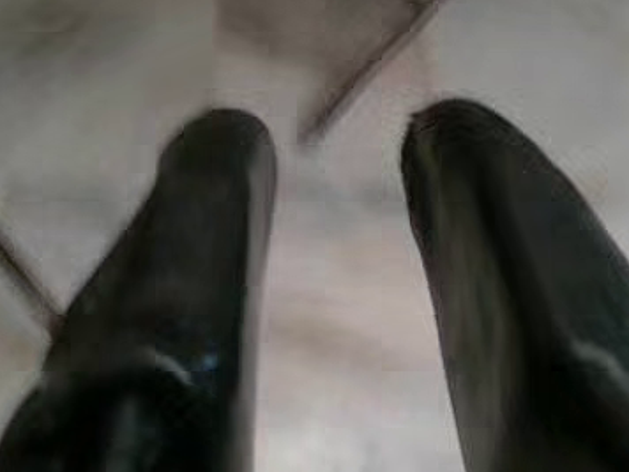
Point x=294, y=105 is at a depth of 85.4 centimeters.
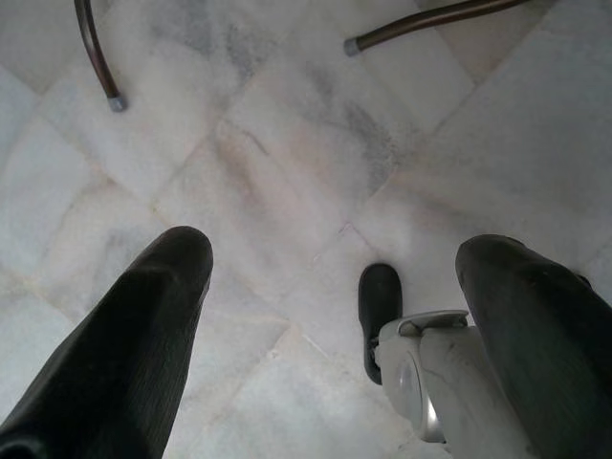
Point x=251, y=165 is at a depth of 60.7 centimeters.
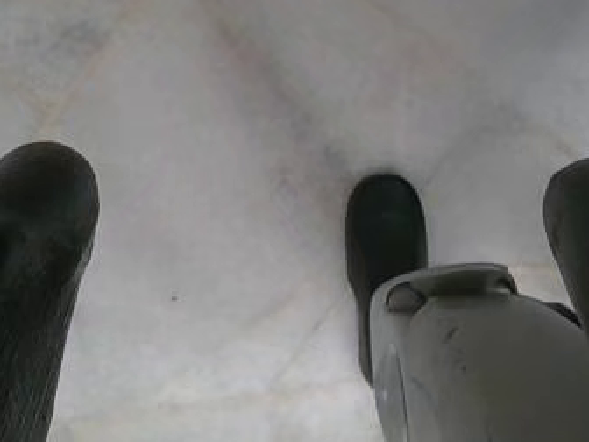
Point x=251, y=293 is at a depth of 61.3 centimeters.
